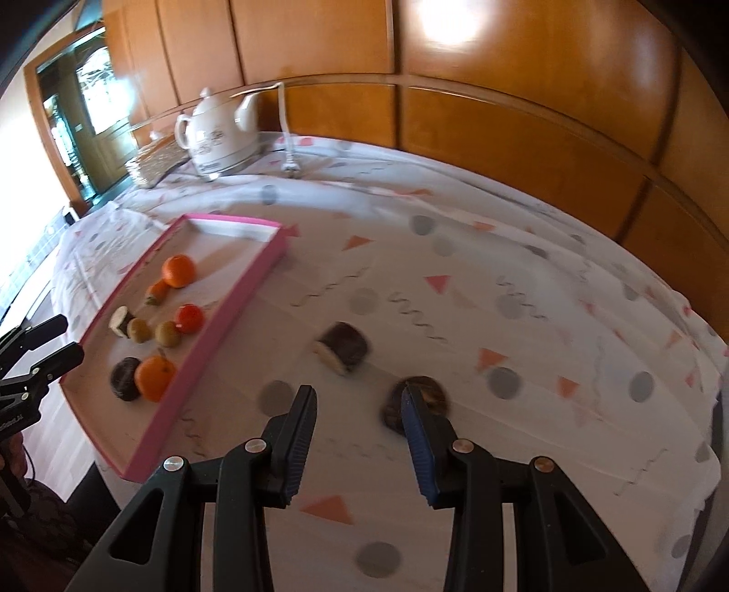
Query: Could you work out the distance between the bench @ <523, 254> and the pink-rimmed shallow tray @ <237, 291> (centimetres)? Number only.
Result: 30.4
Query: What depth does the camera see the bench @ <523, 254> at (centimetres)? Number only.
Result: 27.0
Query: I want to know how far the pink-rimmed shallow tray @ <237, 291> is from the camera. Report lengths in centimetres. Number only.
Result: 24.4
